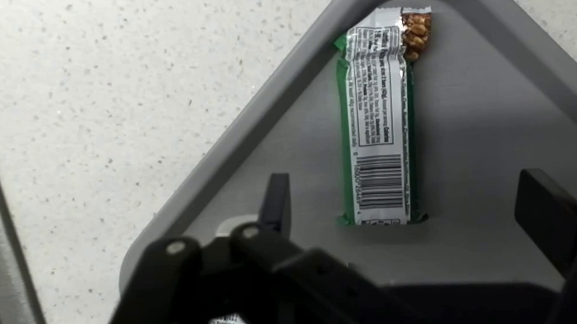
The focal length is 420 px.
<question>what depth is the spot at column 68, row 165 at</question>
<answer>281 millimetres</answer>
<question>Any idea how far the spot at column 457, row 179 is from the spot at column 68, row 165?</question>
<answer>245 millimetres</answer>
<question>I need to know which is nearer the camera, the spot at column 92, row 192 or the spot at column 284, row 12.</question>
<answer>the spot at column 284, row 12</answer>
<question>Which has the lower depth value, the spot at column 515, row 311 or the spot at column 182, row 194?</question>
<answer>the spot at column 515, row 311</answer>
<question>How far away does the spot at column 127, row 164 sit from the point where this was shot?</question>
<answer>276 millimetres</answer>
<question>At what distance from the camera does the spot at column 457, row 179 appear?</question>
<answer>257 millimetres</answer>
